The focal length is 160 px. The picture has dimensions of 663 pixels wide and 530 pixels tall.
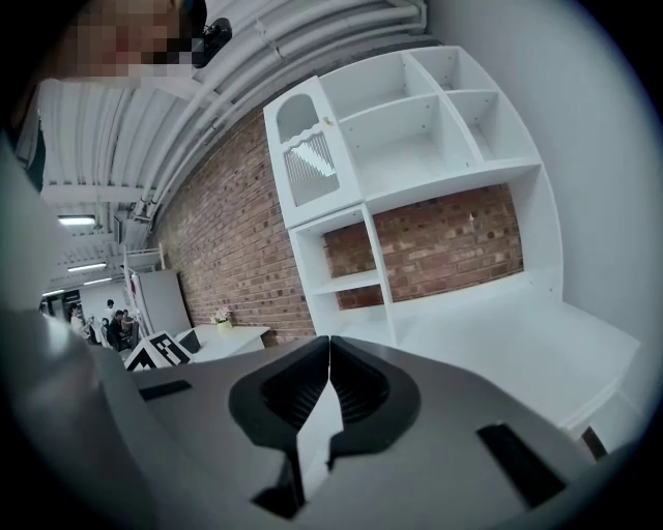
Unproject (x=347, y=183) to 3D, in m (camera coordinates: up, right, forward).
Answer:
(0.242, 0.046, 0.455)

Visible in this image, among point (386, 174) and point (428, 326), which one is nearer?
point (428, 326)

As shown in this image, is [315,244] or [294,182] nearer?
[294,182]

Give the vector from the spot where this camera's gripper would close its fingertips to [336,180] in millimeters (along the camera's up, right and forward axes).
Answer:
(314, 18, 364)

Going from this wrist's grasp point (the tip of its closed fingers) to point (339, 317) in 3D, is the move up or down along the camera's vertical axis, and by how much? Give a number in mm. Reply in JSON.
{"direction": "down", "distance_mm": 220}

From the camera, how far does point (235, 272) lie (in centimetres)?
113.4

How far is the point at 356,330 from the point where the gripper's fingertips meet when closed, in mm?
613

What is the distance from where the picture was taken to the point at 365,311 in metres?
0.725

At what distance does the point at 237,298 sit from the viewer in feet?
3.814

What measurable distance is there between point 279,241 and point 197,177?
1.387m

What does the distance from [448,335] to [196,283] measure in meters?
2.151

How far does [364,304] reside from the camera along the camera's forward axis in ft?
2.649

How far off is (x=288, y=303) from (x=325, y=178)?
792 mm

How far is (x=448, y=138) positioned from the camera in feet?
1.352

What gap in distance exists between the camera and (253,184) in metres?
0.975

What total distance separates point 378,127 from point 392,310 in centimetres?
69.6

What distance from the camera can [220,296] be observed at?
1.257 metres

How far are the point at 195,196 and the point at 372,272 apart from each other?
6.206 ft

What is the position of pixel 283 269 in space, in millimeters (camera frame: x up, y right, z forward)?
(-51, -315, 967)

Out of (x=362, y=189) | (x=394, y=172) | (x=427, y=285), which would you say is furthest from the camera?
(x=427, y=285)

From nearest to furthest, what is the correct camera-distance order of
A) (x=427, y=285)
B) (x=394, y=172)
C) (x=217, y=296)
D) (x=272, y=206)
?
(x=394, y=172)
(x=427, y=285)
(x=272, y=206)
(x=217, y=296)

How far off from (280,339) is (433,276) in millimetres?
1066

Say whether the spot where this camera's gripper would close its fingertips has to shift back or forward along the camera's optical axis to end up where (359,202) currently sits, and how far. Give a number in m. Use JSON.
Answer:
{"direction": "forward", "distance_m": 0.353}

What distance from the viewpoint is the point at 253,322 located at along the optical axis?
112.6 centimetres

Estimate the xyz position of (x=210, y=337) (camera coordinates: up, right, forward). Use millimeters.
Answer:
(-609, -972, 988)

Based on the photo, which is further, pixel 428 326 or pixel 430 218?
pixel 430 218

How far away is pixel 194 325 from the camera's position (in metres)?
1.590
